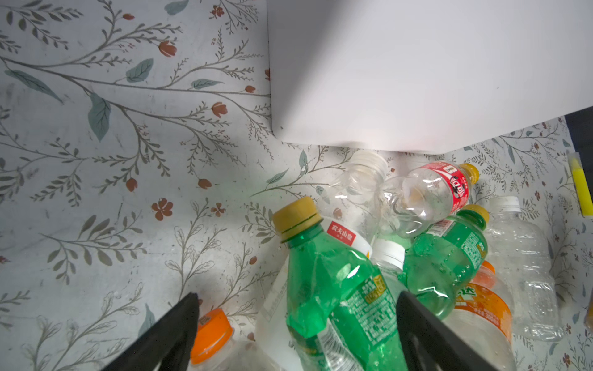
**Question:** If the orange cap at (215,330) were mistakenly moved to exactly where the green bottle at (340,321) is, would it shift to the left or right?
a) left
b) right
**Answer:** b

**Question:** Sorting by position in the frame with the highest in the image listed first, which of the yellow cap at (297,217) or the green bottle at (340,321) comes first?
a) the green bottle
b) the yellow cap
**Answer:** b

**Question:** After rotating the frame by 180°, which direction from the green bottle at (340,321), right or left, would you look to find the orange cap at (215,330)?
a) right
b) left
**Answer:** a

